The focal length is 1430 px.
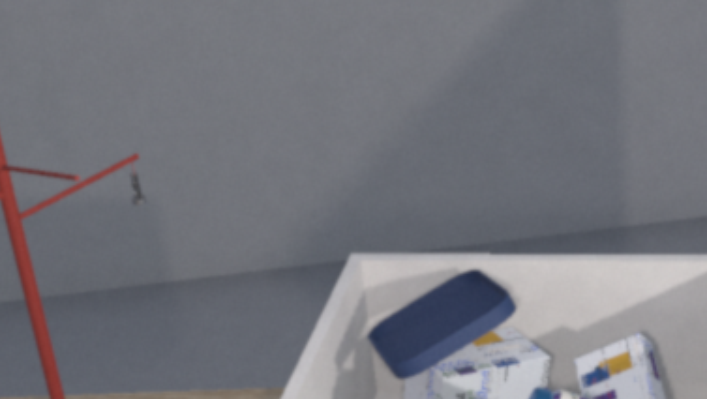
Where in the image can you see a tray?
(441, 323)

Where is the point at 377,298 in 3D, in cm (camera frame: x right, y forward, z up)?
(2.6, 153.2, -10.7)

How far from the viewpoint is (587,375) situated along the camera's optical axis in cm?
139.5

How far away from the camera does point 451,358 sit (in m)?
1.387

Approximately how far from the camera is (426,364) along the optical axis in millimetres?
1318

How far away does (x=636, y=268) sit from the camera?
1449 millimetres

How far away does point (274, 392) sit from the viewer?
1.614 m

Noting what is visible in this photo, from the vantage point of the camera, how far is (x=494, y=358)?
54.80 inches

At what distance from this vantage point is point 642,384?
1.355 meters

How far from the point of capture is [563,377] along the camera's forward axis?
1523 millimetres
